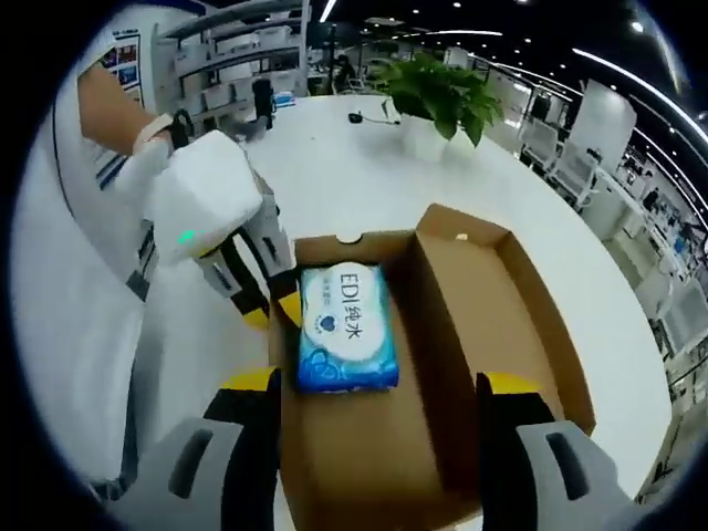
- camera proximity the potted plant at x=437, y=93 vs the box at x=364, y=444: The box
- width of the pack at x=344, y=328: 8.7 centimeters
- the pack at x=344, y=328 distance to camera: 21.3 centimeters
